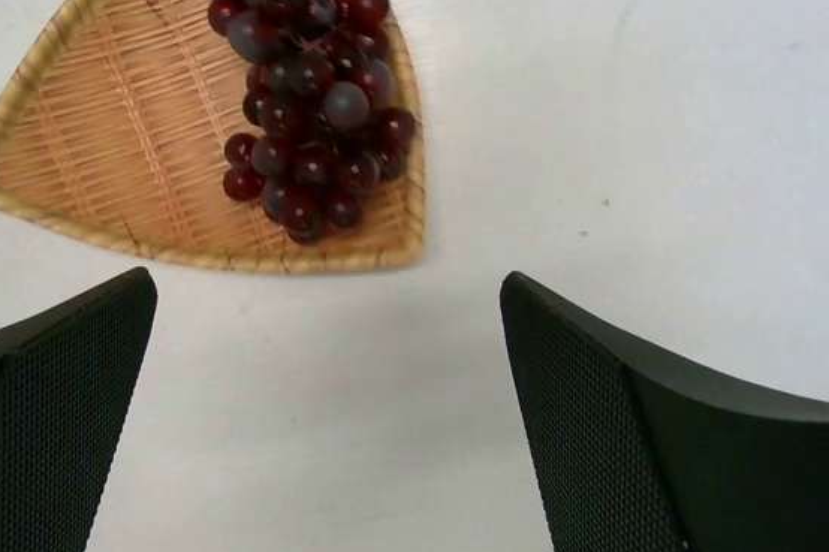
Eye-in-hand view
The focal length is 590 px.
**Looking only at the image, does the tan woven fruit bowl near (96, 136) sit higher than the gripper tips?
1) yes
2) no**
1

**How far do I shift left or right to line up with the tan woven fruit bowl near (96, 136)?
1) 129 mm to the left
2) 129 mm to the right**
1

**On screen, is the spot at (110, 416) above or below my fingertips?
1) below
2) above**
1

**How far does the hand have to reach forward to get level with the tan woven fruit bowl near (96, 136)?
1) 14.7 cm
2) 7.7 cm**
1

